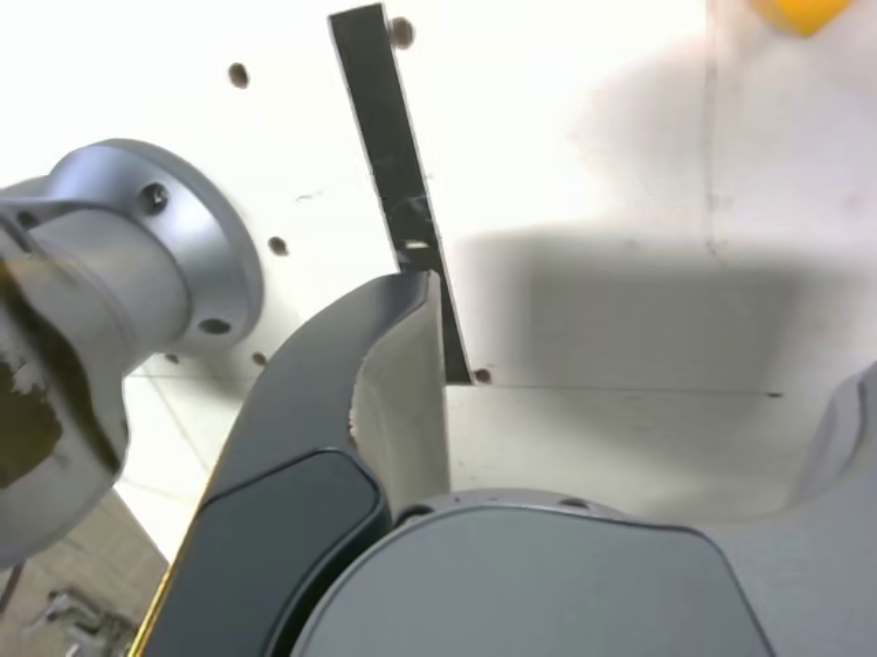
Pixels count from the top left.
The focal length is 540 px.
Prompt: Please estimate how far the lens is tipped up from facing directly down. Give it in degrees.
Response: Roughly 38 deg.

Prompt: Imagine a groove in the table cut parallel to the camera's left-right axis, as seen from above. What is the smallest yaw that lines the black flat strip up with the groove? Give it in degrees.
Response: Roughly 76 deg.

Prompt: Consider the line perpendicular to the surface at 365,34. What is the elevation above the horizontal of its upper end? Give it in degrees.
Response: Roughly 89 deg.

